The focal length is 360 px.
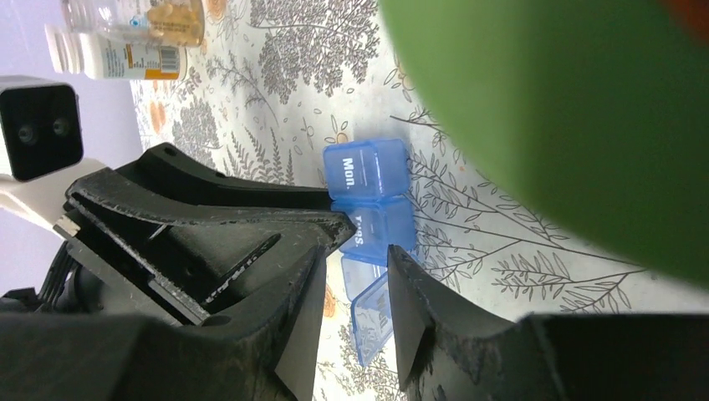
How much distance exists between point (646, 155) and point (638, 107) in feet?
0.047

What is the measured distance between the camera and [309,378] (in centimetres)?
10.3

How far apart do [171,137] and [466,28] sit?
0.430m

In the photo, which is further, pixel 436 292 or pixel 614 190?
pixel 614 190

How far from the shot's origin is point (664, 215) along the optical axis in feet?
0.345

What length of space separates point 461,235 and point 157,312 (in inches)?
5.82

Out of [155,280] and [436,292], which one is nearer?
[436,292]

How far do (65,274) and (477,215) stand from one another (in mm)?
214

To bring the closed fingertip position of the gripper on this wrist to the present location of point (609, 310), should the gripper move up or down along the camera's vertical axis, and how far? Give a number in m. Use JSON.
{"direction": "down", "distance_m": 0.018}

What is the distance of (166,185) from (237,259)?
63mm

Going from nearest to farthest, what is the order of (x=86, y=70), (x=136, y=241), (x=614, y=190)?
(x=614, y=190) < (x=136, y=241) < (x=86, y=70)

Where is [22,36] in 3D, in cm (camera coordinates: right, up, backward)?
(-51.2, 25.7, -54.8)

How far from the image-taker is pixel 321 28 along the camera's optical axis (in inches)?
7.94

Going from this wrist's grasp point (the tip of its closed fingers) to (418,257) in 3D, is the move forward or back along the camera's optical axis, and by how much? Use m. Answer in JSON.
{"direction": "forward", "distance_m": 0.034}

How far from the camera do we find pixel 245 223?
0.170 m

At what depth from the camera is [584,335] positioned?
0.106 ft

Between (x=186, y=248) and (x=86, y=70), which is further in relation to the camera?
(x=86, y=70)

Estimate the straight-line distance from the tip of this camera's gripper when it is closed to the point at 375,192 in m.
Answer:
0.030

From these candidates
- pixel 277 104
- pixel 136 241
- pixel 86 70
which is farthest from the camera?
pixel 86 70

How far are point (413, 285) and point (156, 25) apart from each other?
31.8cm

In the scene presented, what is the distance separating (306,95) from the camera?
8.85 inches

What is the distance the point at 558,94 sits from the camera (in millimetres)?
119

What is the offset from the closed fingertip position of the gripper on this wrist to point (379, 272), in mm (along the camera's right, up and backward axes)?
(11, -15, -27)

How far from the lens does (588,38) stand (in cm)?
11.0

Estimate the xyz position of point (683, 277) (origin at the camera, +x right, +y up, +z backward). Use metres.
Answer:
(0.096, -0.021, -0.105)

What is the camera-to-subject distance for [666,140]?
0.101 metres

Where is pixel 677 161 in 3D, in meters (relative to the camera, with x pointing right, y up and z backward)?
(0.090, 0.012, -0.101)
